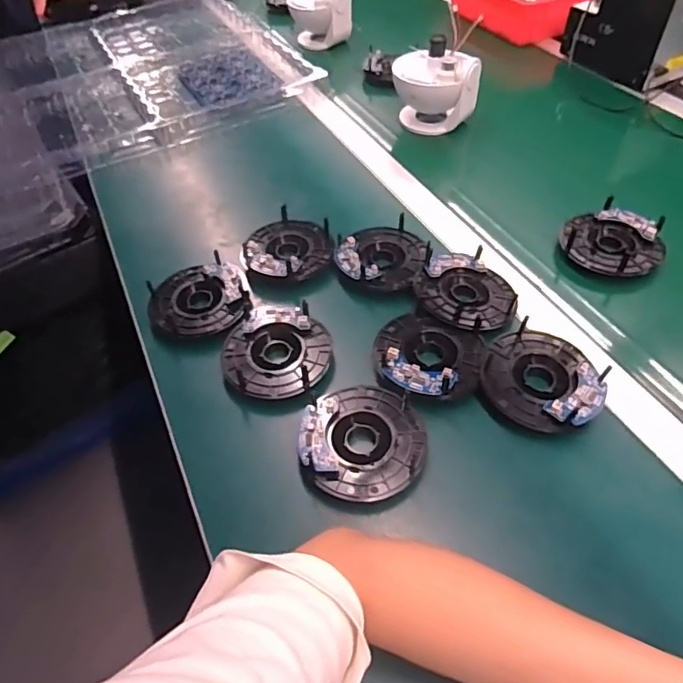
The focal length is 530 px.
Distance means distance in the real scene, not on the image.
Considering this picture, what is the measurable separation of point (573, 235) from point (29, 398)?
0.897m

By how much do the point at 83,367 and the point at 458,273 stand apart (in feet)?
2.413

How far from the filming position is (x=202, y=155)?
0.772m

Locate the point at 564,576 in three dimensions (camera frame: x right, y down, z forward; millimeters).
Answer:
(158, 166, 379)

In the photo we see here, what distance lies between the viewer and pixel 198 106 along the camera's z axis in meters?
0.827

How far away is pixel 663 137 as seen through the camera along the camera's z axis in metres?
0.836

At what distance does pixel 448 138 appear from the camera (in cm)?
78.3

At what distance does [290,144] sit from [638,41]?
52.5 cm

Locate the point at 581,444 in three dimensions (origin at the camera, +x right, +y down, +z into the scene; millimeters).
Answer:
(193, 82, 430)

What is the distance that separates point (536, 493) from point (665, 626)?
11.1 centimetres

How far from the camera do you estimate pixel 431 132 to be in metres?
0.777

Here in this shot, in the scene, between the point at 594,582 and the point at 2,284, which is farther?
the point at 2,284

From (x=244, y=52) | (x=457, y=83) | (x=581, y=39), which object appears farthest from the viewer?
(x=244, y=52)

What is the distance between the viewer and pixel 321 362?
1.601 ft

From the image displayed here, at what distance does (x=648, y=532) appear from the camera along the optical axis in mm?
383

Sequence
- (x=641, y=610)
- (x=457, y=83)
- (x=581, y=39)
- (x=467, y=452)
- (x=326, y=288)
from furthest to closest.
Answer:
(x=581, y=39), (x=457, y=83), (x=326, y=288), (x=467, y=452), (x=641, y=610)

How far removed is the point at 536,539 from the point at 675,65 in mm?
768

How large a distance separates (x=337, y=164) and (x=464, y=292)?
12.12 inches

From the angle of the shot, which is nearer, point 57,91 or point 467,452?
point 467,452

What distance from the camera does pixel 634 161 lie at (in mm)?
901

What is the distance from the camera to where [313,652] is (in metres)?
0.247

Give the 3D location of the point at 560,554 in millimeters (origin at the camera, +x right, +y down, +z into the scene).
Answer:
(160, 155, 390)
